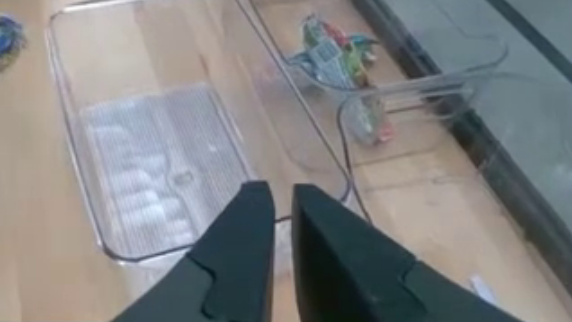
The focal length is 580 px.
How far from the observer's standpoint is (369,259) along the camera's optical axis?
2.99 inches

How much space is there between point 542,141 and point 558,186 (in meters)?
0.049

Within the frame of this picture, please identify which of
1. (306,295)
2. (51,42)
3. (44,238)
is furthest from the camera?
(51,42)

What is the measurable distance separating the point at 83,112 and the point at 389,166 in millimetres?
281

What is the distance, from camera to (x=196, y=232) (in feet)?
1.493

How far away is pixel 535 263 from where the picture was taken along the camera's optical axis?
0.484 metres

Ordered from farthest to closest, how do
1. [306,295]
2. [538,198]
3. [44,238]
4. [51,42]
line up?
1. [51,42]
2. [538,198]
3. [44,238]
4. [306,295]

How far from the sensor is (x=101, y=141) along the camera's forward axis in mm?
497

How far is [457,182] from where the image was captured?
527 mm

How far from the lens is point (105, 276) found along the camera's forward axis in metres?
0.420

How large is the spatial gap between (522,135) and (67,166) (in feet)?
1.308

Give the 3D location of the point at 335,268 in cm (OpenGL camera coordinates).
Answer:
(0.6, -1.4, -7.8)

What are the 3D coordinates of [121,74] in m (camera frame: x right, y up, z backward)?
(-0.163, 0.085, -0.553)

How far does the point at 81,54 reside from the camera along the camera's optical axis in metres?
0.565

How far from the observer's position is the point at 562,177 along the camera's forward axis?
513mm

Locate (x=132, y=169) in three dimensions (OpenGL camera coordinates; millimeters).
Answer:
(-131, -7, -482)

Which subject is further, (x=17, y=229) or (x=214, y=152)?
(x=214, y=152)

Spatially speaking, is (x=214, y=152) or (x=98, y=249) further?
(x=214, y=152)

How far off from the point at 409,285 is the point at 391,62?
0.567 metres

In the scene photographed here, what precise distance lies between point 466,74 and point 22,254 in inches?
14.71

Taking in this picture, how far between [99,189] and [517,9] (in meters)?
2.334

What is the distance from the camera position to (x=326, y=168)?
0.517 meters

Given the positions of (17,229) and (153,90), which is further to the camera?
(153,90)
